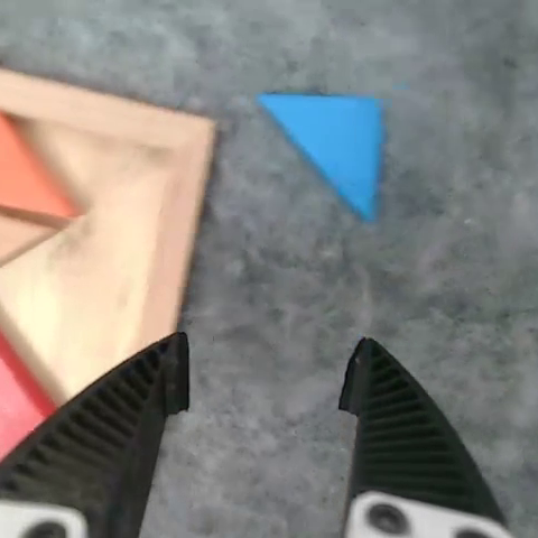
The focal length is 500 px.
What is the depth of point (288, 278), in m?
0.154
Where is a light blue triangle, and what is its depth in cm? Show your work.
Position in the image: (335, 139)
Endpoints: (311, 161), (379, 100)
Span in the image = √((379 - 311)² + (161 - 100)²) = 91 px
Actual span ≈ 2.5 cm
Depth = focal length · actual span / span in the image = 500 · 2.5 / 91 = 13.7 cm
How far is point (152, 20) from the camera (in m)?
0.143
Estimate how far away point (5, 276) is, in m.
0.148
